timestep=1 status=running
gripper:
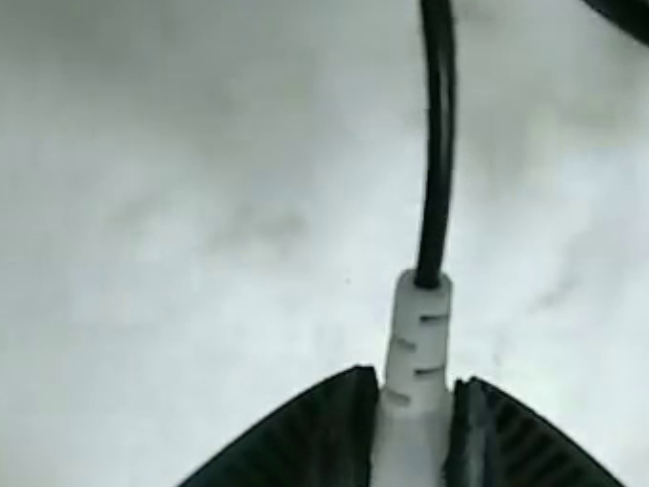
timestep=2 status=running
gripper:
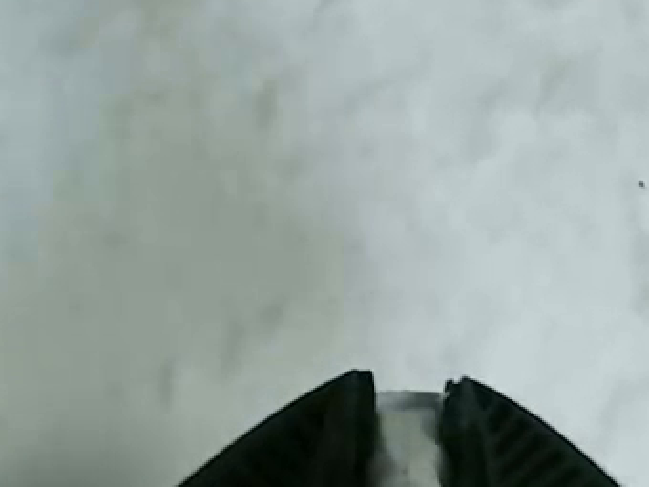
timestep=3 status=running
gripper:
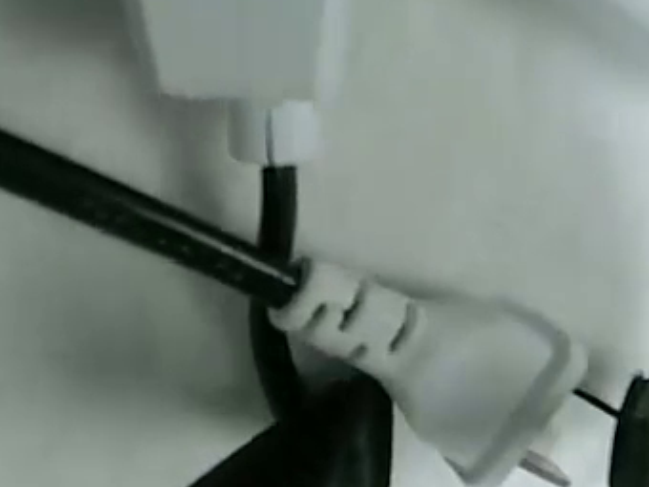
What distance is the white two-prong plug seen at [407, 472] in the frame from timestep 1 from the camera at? 12.3 cm
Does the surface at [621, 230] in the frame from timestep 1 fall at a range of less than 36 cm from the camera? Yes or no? yes
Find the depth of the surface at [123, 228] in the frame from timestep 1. 16.6 cm
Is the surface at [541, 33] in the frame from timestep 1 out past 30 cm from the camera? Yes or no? no
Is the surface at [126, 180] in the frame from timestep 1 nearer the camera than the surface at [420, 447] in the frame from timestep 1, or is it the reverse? the surface at [420, 447] in the frame from timestep 1
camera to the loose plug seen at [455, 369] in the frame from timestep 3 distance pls 11.0 cm
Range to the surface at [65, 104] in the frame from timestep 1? 15.5 cm
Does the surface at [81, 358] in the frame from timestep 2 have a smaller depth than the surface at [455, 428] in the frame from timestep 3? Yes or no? no
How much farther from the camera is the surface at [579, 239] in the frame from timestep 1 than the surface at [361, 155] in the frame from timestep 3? 3.6 cm
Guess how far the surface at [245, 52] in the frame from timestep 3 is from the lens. 7.5 cm
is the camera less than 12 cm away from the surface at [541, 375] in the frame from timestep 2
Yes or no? no
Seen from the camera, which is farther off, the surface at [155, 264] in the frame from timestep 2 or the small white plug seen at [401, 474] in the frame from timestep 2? the surface at [155, 264] in the frame from timestep 2
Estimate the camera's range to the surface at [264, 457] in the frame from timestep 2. 11.3 cm
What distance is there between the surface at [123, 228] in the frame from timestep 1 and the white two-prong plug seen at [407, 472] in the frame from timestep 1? 7.4 cm
